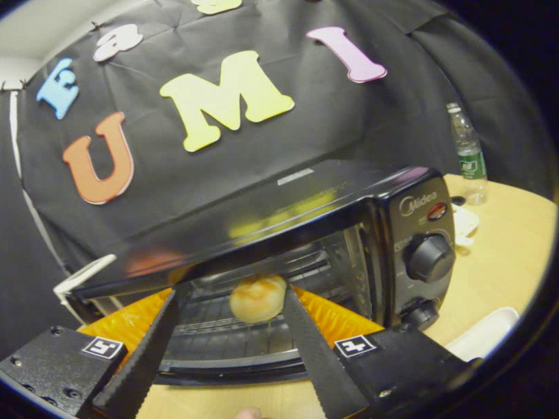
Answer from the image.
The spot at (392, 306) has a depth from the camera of one hundred forty-five millimetres.
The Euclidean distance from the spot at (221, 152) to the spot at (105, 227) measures five hundred millimetres.
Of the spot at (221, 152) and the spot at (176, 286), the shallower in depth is the spot at (176, 286).
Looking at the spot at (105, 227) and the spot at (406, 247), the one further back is the spot at (105, 227).
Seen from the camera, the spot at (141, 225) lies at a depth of five hundred eighty-nine millimetres.
